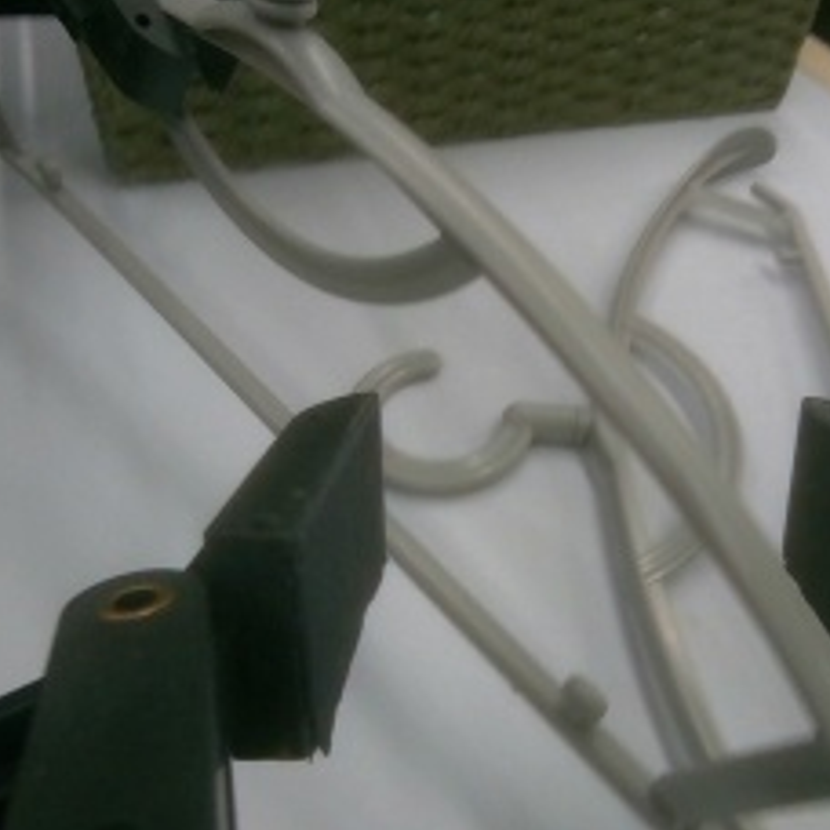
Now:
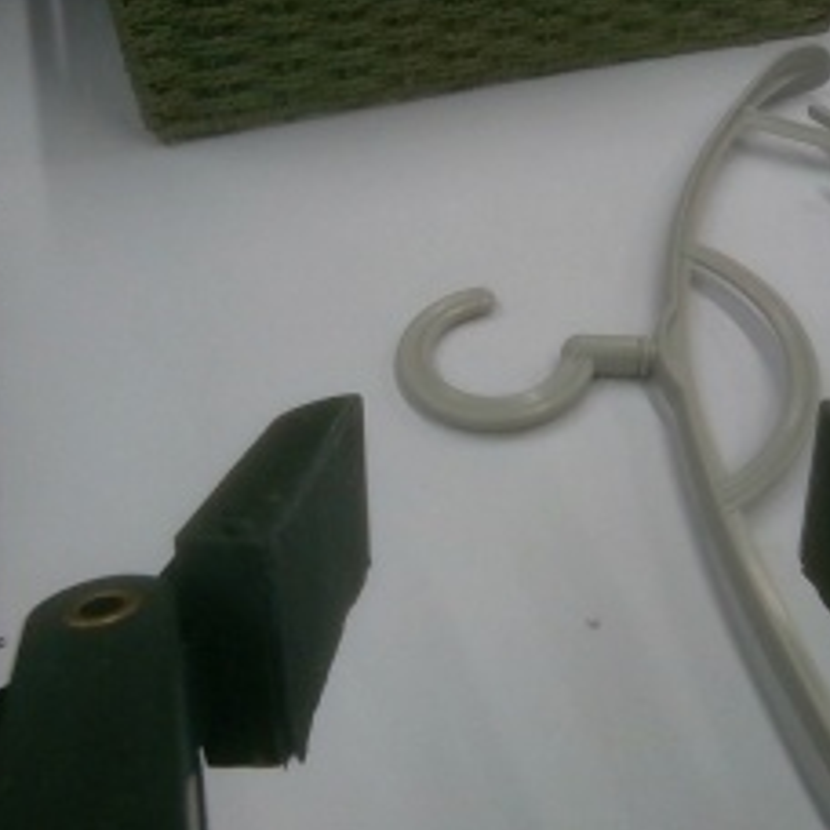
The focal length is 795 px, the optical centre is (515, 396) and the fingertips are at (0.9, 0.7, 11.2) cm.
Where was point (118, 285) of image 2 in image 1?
[71, 329]
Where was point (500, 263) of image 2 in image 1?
[449, 328]
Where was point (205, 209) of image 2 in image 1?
[164, 255]
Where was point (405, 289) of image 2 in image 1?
[356, 348]
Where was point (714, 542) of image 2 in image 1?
[634, 611]
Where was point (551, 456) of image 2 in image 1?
[487, 521]
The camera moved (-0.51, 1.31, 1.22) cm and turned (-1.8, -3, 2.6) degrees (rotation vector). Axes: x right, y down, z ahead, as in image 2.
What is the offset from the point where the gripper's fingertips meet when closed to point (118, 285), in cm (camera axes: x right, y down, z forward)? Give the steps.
Same point in image 1: (71, 329)
Lens distortion: small
Corrected for the turn = (71, 329) rotated by (1.8, 3, -2.6) degrees = (120, 325)
Parallax in y = 325 - 285 = 40 px
Pixels from centre = 325 - 396 = -71 px
Depth = (focal length * move down - pixels from centre * move ahead) / parallax = (795 * 1.31 - (-71) * 1.22) / 40 = (1041.45 - (-86.62)) / 40 = 1128.07 / 40 = 28.2 cm
Right of the camera = (x - centre x) * depth / focal length = (118 - 515) * 28.2 / 795 = -14.1 cm
Down from the camera = (y - centre y) * depth / focal length = (285 - 396) * 28.2 / 795 = -3.9 cm
Offset = (right, down, depth) - fingertips = (-14.1, -3.9, 28.2) - (0.9, 0.7, 11.2) = (-15.0, -4.6, 17.0) cm
Is that point where the fingertips would close? no
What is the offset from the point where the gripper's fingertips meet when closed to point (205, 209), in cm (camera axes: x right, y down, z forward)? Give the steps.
Same point in image 1: (164, 255)
Lens distortion: small
Corrected for the turn = (164, 255) rotated by (1.8, 3, -2.6) degrees = (204, 247)
Parallax in y = 247 - 209 = 38 px
Pixels from centre = 247 - 396 = -149 px
Depth = (focal length * move down - pixels from centre * move ahead) / parallax = (795 * 1.31 - (-149) * 1.22) / 38 = (1041.45 - (-181.78)) / 38 = 1223.23 / 38 = 32.2 cm
Right of the camera = (x - centre x) * depth / focal length = (205 - 515) * 32.2 / 795 = -12.6 cm
Down from the camera = (y - centre y) * depth / focal length = (209 - 396) * 32.2 / 795 = -7.6 cm
Offset = (right, down, depth) - fingertips = (-12.6, -7.6, 32.2) - (0.9, 0.7, 11.2) = (-13.5, -8.3, 21.0) cm
Is that point where the fingertips would close? no
